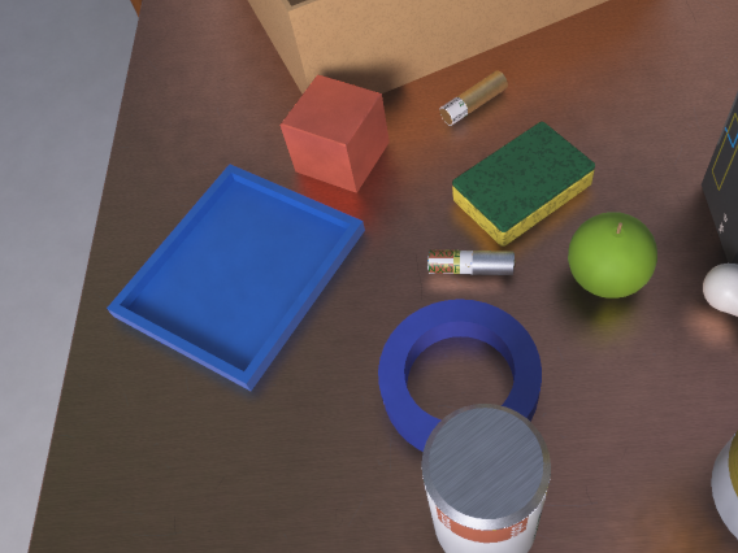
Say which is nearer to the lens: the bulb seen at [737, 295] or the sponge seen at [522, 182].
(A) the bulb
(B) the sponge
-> (A) the bulb
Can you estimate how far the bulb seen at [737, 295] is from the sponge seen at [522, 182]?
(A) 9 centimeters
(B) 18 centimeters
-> (B) 18 centimeters
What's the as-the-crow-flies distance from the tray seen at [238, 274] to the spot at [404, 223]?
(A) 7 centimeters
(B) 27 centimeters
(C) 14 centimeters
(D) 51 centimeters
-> (C) 14 centimeters
